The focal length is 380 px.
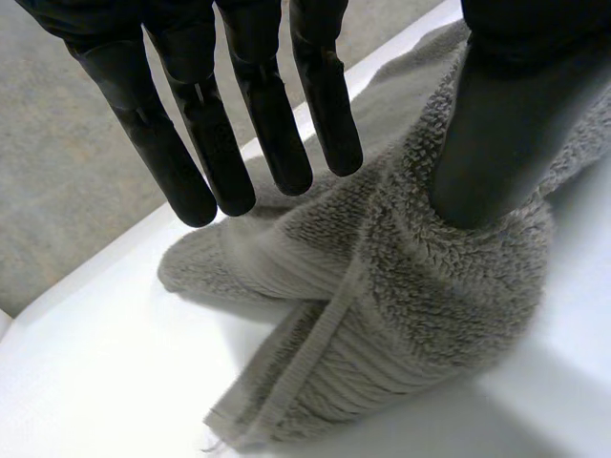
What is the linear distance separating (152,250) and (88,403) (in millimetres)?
237

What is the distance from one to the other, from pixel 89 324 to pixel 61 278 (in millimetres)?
261

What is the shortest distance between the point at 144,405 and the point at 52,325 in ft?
0.985

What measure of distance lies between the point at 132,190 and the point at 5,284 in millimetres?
252

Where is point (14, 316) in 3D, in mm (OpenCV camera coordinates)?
(-488, 141, 622)

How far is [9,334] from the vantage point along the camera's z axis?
1.799 feet

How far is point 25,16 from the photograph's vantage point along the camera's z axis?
1.766 feet

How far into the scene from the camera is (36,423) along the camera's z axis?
1.075ft

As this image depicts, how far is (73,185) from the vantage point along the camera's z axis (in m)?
0.614

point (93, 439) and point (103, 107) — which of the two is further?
point (103, 107)

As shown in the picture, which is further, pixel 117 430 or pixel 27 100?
pixel 27 100

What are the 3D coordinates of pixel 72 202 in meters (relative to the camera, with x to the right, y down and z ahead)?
(-0.390, -0.049, 0.620)

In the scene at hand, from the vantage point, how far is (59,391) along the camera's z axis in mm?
348

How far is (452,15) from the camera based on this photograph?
696mm

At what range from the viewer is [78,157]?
23.92 inches

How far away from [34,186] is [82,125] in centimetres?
12.3

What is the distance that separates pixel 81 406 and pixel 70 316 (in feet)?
0.685

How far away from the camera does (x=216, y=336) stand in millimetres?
303

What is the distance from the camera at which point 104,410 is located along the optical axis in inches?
11.64

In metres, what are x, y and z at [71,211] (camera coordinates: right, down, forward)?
(-0.393, -0.035, 0.622)

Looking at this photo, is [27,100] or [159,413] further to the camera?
[27,100]
